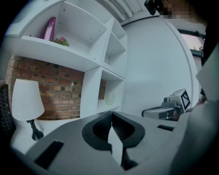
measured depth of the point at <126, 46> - 19 in
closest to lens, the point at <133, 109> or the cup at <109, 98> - The cup at <109, 98>
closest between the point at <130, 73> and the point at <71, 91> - The point at <71, 91>
